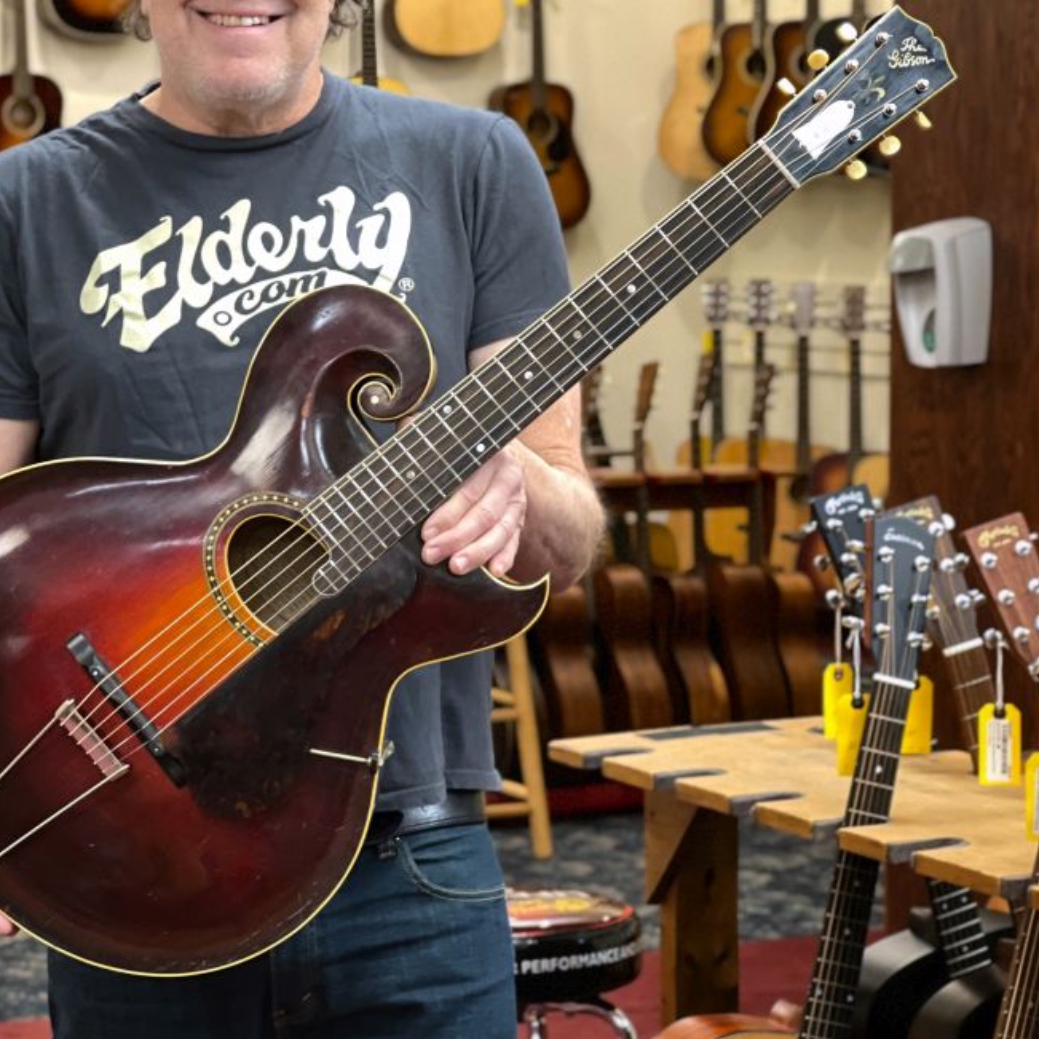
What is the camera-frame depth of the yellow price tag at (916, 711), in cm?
355.3
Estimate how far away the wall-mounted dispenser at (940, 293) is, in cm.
406.2
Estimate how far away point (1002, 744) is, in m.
3.30
